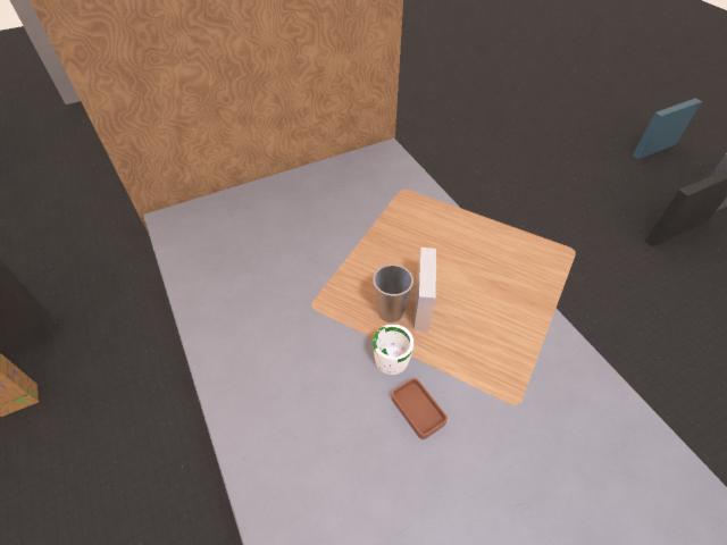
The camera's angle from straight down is 40°.
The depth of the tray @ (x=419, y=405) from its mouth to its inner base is 1.4 centimetres.
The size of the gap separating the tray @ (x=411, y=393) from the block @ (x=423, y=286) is 10.1 centimetres.
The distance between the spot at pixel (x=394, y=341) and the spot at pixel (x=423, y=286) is 10.9 centimetres.
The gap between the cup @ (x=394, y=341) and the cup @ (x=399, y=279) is 3.7 centimetres.
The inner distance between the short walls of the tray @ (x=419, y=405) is 8.2 centimetres.
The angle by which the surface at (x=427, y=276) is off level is 0°.
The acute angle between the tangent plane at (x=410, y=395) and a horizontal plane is 0°.
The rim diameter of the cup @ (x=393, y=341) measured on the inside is 5.6 centimetres.
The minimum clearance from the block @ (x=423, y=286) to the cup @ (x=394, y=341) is 4.0 centimetres.
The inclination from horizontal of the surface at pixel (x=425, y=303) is 89°.
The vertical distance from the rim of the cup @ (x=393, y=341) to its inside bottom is 5.6 centimetres.
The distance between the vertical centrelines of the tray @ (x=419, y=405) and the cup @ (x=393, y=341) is 9.7 centimetres.
